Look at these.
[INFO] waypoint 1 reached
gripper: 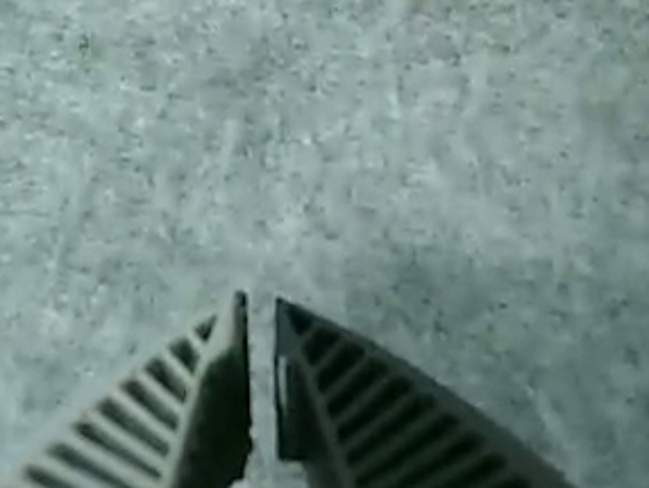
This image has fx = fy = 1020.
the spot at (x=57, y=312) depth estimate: 6.6 in
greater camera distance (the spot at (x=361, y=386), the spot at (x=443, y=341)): the spot at (x=443, y=341)
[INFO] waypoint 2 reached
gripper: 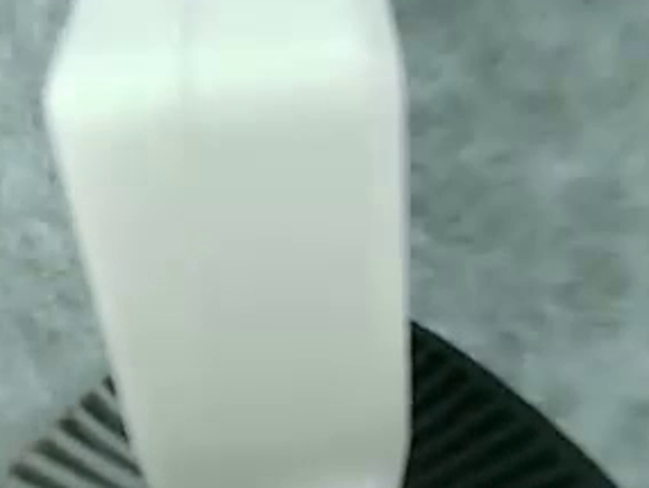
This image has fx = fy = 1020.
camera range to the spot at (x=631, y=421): 6.7 in
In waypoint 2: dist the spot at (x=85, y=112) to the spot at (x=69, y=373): 3.7 in
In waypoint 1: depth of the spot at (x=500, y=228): 6.6 in
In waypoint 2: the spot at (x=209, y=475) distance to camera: 3.7 in
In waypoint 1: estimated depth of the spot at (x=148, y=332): 6.5 in
